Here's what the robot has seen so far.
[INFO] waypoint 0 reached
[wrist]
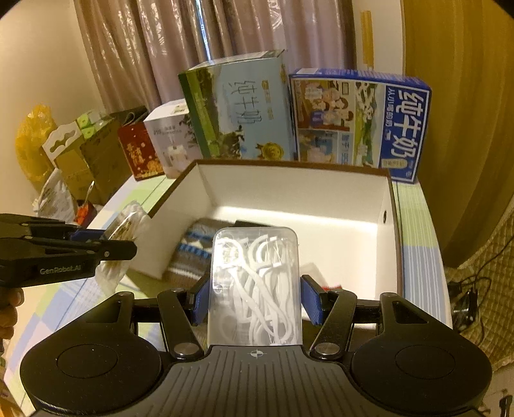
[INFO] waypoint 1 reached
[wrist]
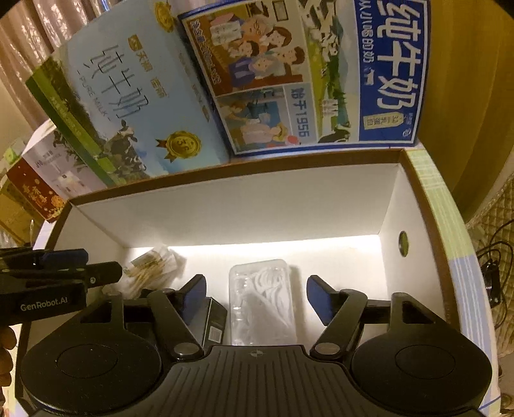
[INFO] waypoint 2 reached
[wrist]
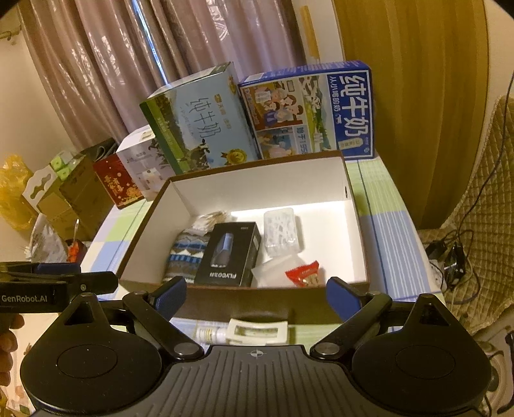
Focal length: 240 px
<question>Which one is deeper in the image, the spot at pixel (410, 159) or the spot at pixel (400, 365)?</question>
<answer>the spot at pixel (410, 159)</answer>
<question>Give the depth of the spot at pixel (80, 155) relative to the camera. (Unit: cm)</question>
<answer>119.1 cm</answer>
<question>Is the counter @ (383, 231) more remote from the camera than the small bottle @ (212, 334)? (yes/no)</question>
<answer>yes</answer>
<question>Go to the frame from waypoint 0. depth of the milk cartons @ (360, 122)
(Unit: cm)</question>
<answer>41.6 cm</answer>
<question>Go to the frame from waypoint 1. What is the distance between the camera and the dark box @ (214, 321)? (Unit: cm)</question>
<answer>19.7 cm</answer>
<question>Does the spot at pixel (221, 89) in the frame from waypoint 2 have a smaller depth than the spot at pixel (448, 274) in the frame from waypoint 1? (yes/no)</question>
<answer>no</answer>
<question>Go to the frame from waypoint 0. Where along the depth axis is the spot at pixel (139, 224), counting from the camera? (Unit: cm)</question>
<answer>21.1 cm</answer>
